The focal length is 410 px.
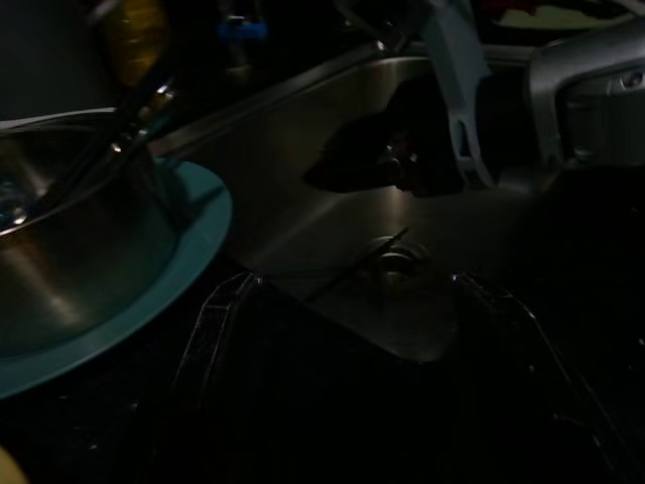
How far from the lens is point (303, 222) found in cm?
59.2

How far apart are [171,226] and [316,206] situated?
373 millimetres

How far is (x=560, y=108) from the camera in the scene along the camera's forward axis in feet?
0.602

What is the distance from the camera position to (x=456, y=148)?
0.206 meters

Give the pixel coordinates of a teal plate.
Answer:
[172,272]

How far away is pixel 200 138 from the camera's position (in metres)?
0.461

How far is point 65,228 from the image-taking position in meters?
0.182

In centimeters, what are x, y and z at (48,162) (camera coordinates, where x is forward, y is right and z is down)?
(26.0, -17.9, -4.9)

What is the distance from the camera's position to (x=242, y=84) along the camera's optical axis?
1.740ft

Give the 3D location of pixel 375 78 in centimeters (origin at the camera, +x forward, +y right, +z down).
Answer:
(62.1, 7.3, -24.6)

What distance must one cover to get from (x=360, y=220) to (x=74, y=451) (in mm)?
472

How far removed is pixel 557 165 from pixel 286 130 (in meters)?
0.398

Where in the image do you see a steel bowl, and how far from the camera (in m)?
(59, 242), 0.183 m

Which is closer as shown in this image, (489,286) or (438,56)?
(489,286)

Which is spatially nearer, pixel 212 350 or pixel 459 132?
pixel 212 350

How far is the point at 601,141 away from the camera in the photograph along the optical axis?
18.2 cm

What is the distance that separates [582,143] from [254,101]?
0.411 meters

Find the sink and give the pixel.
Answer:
(299, 170)

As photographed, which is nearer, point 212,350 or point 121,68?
point 212,350

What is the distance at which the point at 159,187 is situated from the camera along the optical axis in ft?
0.792
